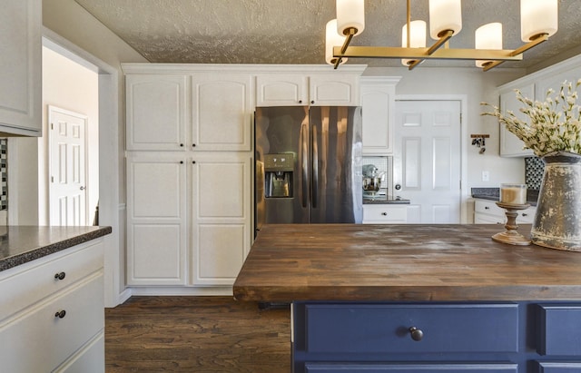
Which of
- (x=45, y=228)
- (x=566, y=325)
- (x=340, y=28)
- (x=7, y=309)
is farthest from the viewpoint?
(x=45, y=228)

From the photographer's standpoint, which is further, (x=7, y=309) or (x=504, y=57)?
(x=504, y=57)

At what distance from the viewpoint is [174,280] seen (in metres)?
2.75

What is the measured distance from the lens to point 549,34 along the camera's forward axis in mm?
1206

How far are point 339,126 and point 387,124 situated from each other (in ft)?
2.52

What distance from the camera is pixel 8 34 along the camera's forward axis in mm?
1268

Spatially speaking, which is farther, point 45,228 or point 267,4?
point 267,4

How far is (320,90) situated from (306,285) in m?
2.33

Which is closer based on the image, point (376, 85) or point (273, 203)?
point (273, 203)

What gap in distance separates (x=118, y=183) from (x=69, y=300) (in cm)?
162

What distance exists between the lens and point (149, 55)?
3.04 metres

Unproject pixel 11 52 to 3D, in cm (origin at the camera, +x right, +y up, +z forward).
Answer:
(-122, 59, 128)

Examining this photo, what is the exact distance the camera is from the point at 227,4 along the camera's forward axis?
2150 millimetres

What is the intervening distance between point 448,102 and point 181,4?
2.99 metres

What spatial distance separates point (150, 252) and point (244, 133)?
141 cm

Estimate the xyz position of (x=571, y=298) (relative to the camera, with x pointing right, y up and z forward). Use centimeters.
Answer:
(67, -26, 70)

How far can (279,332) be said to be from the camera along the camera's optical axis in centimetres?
221

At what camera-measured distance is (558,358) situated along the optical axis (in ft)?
2.40

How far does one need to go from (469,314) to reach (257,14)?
238 centimetres

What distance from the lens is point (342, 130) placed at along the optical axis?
8.23ft

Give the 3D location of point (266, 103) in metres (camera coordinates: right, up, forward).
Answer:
(-0.22, 0.78, 2.74)

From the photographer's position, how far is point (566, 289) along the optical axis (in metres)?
0.70

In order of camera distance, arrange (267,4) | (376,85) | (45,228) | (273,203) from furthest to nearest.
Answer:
(376,85)
(273,203)
(267,4)
(45,228)
